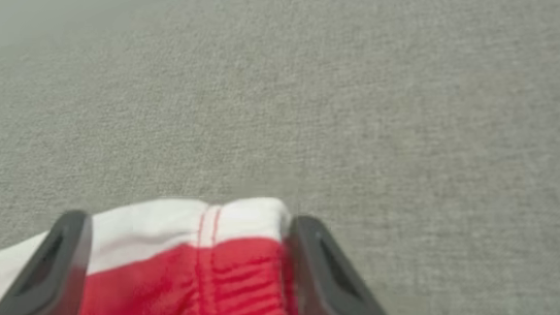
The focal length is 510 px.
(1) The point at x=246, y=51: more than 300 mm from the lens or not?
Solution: no
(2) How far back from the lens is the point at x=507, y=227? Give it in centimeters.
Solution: 14.7 cm
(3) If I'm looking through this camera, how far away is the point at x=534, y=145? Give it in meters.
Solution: 0.165 m
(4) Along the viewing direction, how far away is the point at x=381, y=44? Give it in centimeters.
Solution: 22.3 cm
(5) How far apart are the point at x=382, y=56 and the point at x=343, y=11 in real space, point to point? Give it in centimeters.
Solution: 4.9 cm
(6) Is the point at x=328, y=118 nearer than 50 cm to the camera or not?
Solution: yes
